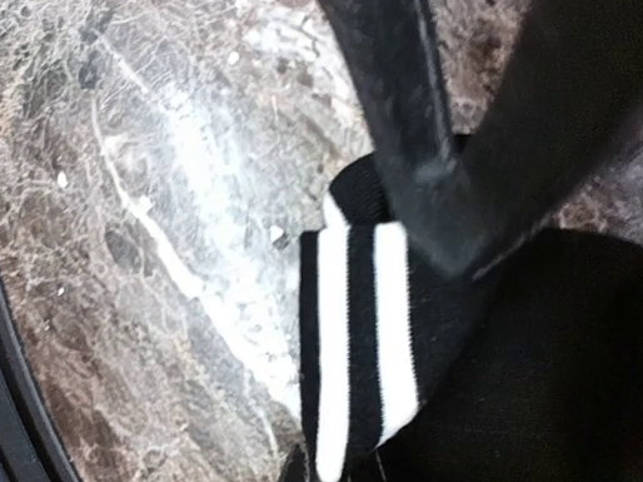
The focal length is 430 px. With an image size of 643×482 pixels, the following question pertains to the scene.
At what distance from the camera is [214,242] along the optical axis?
0.095m

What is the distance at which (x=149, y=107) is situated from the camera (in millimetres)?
95

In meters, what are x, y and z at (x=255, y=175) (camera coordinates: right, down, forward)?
(-0.014, -0.014, 0.092)

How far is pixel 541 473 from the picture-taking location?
8.5cm

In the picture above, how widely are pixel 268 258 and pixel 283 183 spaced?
1.7cm

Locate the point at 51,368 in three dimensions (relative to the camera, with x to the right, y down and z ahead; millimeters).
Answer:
(-82, 39, 108)

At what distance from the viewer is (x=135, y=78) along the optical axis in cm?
9.5

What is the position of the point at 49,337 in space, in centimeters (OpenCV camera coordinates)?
(-8.0, 2.8, 10.7)

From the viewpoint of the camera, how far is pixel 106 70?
96 mm

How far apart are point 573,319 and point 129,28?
0.422 ft

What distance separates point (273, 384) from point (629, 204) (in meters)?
0.093

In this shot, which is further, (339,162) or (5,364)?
(5,364)

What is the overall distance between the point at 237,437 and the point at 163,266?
0.047 metres

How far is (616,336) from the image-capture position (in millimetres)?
81

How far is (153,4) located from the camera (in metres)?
0.093

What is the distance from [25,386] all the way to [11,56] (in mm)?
105

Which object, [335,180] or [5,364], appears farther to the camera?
[5,364]

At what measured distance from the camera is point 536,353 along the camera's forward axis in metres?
0.085

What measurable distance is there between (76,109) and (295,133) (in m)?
0.062

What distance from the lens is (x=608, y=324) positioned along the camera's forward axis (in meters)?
0.081

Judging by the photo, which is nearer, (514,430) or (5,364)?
(514,430)
